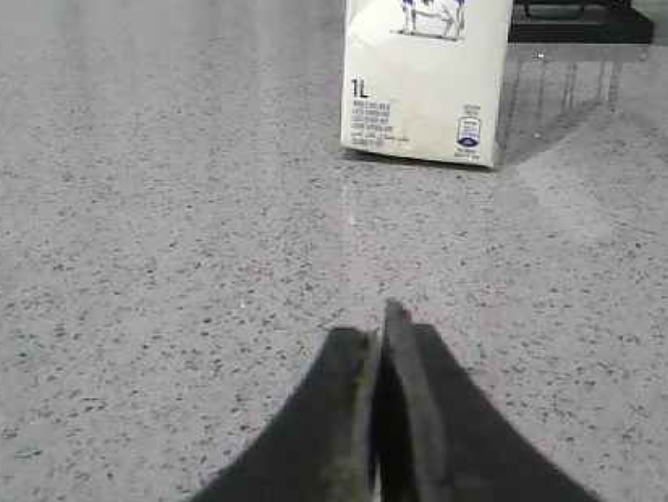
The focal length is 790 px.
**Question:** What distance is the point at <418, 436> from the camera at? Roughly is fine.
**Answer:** 3 inches

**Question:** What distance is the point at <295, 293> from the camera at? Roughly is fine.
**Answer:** 11 inches

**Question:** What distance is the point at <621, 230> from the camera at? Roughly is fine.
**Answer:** 12 inches

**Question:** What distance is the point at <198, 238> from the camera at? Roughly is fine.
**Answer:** 12 inches

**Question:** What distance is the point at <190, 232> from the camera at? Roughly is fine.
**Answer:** 13 inches

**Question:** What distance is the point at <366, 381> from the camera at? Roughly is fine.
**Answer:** 4 inches

